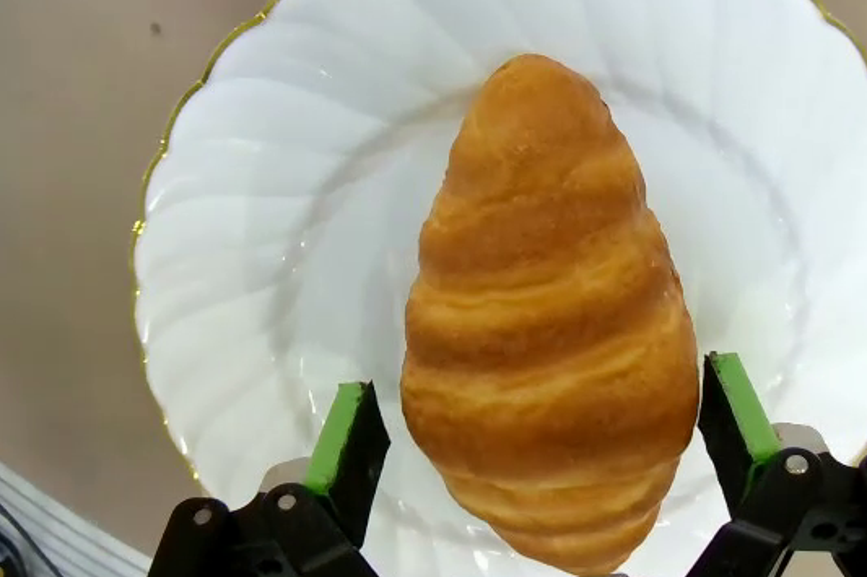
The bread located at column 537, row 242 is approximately 6.2 cm in width.
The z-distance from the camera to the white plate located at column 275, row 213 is 13.4 cm.
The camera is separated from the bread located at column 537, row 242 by 11.3 cm.
